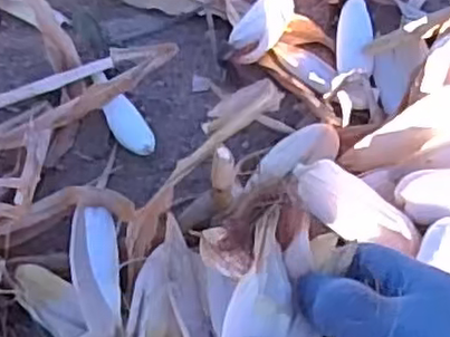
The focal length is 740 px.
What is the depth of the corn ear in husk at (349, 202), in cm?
85.5
